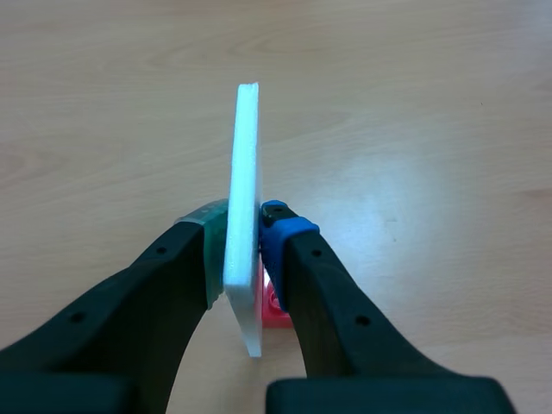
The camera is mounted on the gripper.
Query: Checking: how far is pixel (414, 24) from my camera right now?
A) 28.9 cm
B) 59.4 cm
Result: A)
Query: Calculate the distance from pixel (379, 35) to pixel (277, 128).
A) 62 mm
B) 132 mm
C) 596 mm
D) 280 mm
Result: B)
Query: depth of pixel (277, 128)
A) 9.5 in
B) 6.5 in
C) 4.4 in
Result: A)
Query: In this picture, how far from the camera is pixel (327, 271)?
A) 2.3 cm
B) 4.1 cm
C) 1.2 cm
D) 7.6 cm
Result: D)
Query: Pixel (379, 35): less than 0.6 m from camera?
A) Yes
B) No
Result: A)
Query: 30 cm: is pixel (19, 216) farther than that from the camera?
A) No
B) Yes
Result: A)
